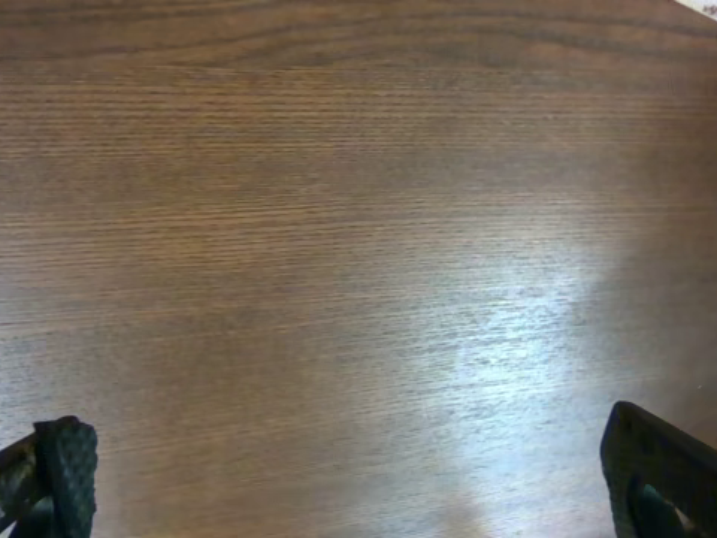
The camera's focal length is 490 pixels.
**Question:** is point (x=686, y=70) more distant from the lens than point (x=460, y=467)
Write 1 for yes and 0 for no.
**Answer:** 0

**Question:** is point (x=217, y=181) more distant from the lens than point (x=447, y=223)
Write 1 for yes and 0 for no.
**Answer:** 0

**Question:** is point (x=554, y=44) more distant from the lens than point (x=656, y=154)
Write 1 for yes and 0 for no.
**Answer:** 0

